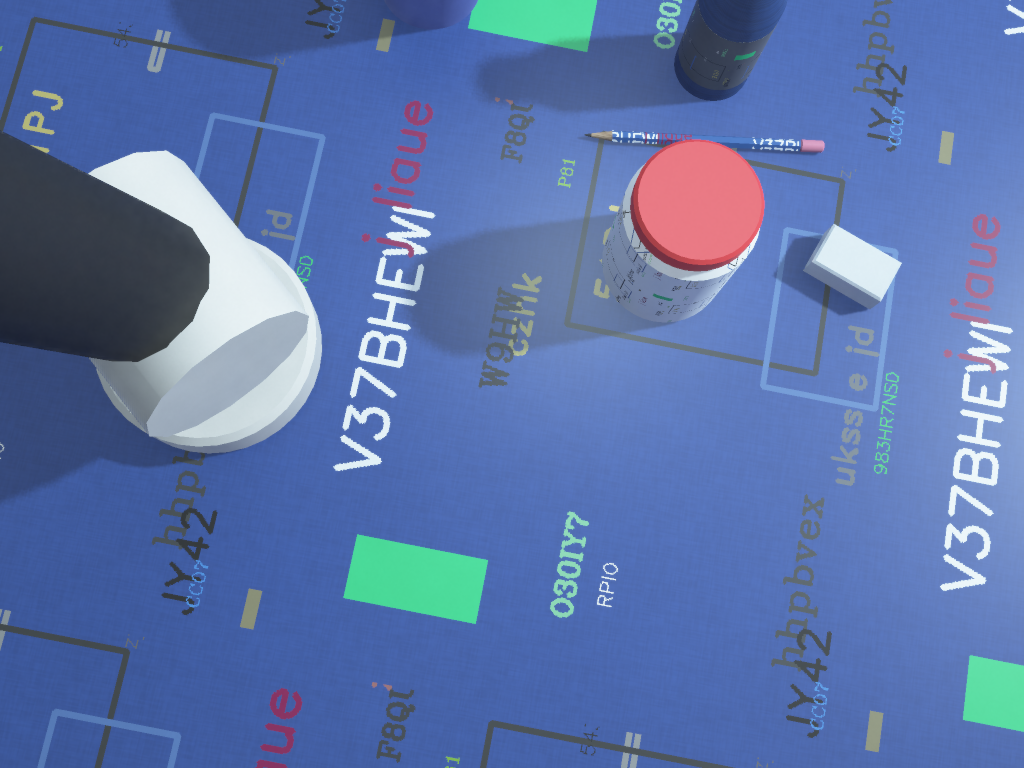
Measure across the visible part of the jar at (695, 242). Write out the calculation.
Physical size ≈ 7.0 cm
Endpoints: (628, 187), (733, 273)
Size in pixels = √((733 - 628)² + (273 - 187)²) = 136 px
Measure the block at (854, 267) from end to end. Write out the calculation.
Physical size ≈ 4.6 cm
Endpoints: (817, 246), (887, 287)
Size in pixels = √((887 - 817)² + (287 - 246)²) = 81 px
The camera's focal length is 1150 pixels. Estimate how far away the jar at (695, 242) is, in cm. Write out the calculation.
Distance from the camera = focal length · physical size / size in pixels = 1150 · 7.0 / 136 = 59.2 cm
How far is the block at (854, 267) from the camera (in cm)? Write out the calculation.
Distance from the camera = focal length · physical size / size in pixels = 1150 · 4.6 / 81 = 65.3 cm
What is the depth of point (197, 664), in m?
0.625
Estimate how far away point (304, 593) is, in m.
0.635
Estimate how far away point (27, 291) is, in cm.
37.4
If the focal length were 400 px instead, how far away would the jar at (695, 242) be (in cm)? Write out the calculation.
Distance from the camera = focal length · physical size / size in pixels = 400 · 7.0 / 136 = 20.6 cm
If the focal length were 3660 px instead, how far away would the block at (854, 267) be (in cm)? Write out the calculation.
Distance from the camera = focal length · physical size / size in pixels = 3660 · 4.6 / 81 = 207.9 cm
